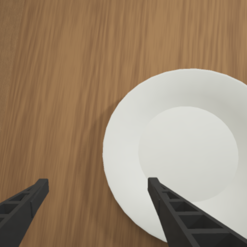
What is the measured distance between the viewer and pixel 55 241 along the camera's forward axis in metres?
0.271

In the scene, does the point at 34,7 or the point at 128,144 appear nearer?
the point at 128,144

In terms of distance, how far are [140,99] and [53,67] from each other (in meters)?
0.167

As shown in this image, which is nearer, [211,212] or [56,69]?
[211,212]

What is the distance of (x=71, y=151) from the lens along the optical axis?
0.945 ft

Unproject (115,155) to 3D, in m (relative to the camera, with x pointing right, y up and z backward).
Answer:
(-0.012, -0.046, -0.263)

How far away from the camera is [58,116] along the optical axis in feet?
0.982

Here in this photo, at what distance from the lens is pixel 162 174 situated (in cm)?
26.3

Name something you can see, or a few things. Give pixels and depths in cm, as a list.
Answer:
- plate [194,149]: 26.3 cm

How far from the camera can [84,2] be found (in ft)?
1.065

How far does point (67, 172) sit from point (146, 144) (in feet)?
0.427

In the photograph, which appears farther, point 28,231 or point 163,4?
point 163,4

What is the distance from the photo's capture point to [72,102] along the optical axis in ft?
0.984

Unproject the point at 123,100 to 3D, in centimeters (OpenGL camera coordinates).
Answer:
(0.0, 3.4, -26.7)

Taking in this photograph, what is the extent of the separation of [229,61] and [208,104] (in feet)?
0.244

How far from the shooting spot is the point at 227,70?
0.278 meters

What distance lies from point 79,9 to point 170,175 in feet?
1.044

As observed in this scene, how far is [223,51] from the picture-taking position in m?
0.283
